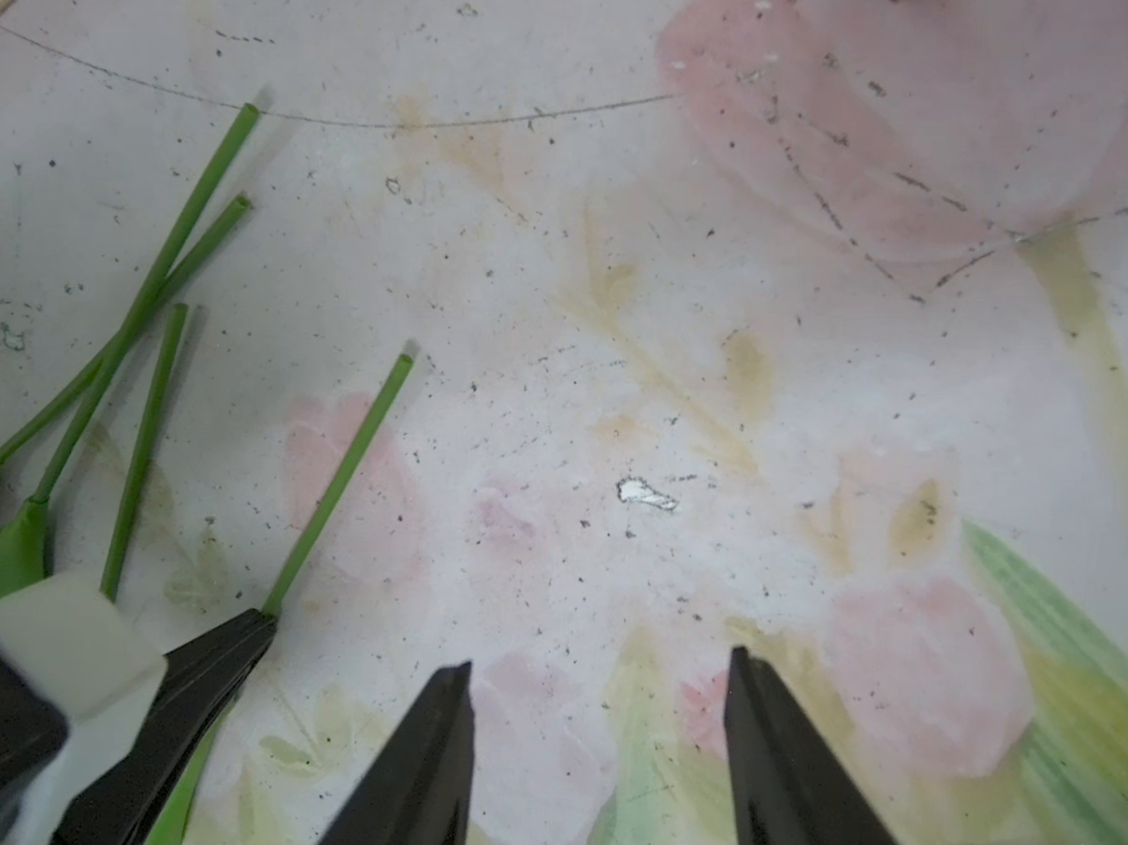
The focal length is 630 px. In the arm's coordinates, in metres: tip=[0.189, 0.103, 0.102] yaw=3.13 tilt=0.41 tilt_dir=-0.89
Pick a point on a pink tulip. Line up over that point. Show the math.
Pink tulip: at (923, 659)
Going straight down, the gripper lands at: (683, 476)
Error right in the picture ≈ 0.069 m
Error up in the picture ≈ -0.044 m
Picture right, in the arm's axes = (cos(yaw), sin(yaw)) = (cos(3.13), sin(3.13)) = (-1.000, 0.012)
Picture up, in the arm's axes = (-sin(yaw), cos(yaw)) = (-0.012, -1.000)
Move = error right * picture right + error up * picture up = 0.069 * (-1.000, 0.012) + (-0.044) * (-0.012, -1.000) = (-0.068, 0.045) m
New position = tip + move = (0.189, 0.103) + (-0.068, 0.045) = (0.121, 0.148) m
Length of the move = sqrt((-0.068)^2 + 0.045^2) = 0.082 m
Lined up before moving (within 0.02 m)? 0.082 >= 0.02, so no
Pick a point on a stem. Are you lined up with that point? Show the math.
Stem: at (1054, 257)
Going straight down, the gripper lands at: (683, 476)
Error right in the picture ≈ 0.087 m
Error up in the picture ≈ 0.060 m
Picture right, in the arm's axes = (cos(yaw), sin(yaw)) = (cos(3.13), sin(3.13)) = (-1.000, 0.012)
Picture up, in the arm's axes = (-sin(yaw), cos(yaw)) = (-0.012, -1.000)
Move = error right * picture right + error up * picture up = 0.087 * (-1.000, 0.012) + 0.060 * (-0.012, -1.000) = (-0.088, -0.059) m
New position = tip + move = (0.189, 0.103) + (-0.088, -0.059) = (0.101, 0.044) m
Length of the move = sqrt((-0.088)^2 + (-0.059)^2) = 0.106 m
Lined up (within 0.02 m)? 0.106 >= 0.02, so no
